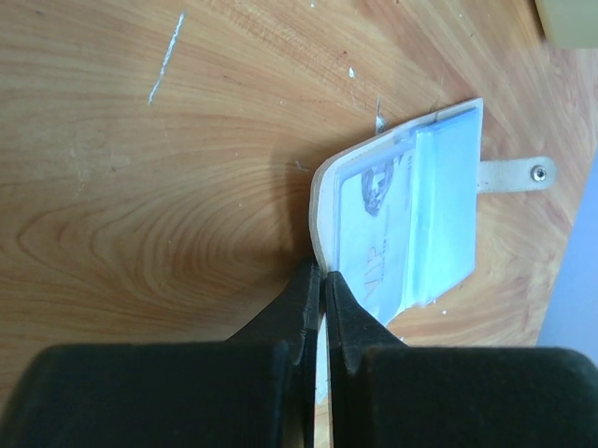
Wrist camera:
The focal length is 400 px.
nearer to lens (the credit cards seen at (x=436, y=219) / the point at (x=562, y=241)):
The credit cards seen at (x=436, y=219).
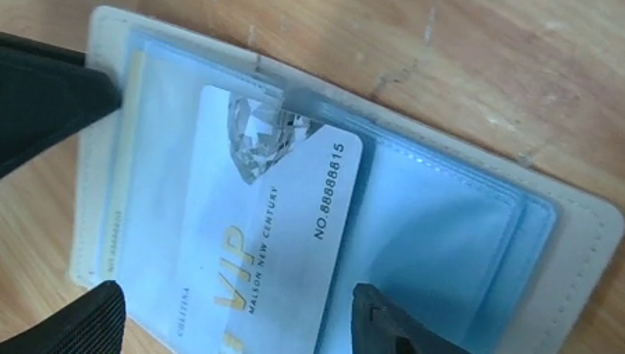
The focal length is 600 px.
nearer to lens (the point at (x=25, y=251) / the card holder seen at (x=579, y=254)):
The card holder seen at (x=579, y=254).
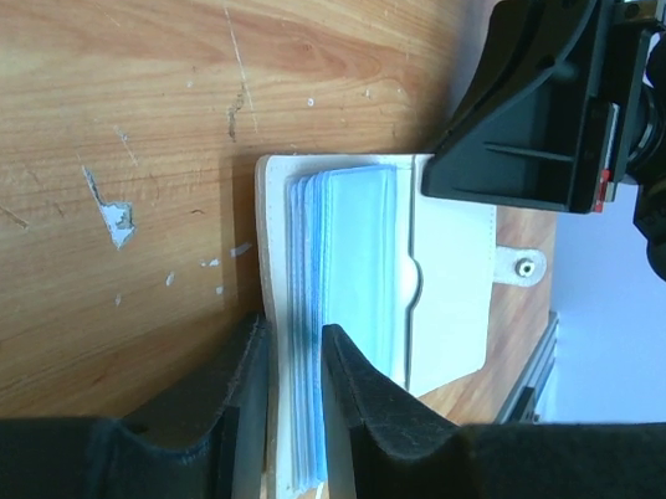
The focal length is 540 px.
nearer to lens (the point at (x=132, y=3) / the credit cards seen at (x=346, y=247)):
The point at (x=132, y=3).
